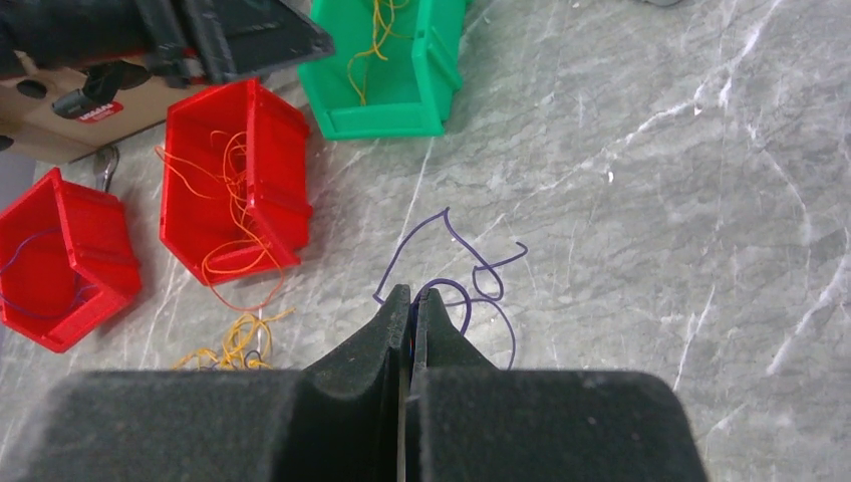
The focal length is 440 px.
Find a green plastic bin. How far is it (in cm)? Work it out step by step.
Pixel: (420, 107)
Endpoints: (299, 69), (457, 69)
Span in the image = 457 − 299 = 158 px
Real span ≈ 13.1 cm
Depth = focal length × real span / span in the image = 440 × 13.1 / 158 = 36.5 cm
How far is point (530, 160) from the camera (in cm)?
34.7
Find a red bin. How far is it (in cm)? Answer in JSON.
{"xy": [75, 215], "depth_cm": 48.7}
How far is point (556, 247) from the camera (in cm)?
32.5
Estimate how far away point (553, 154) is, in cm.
34.1
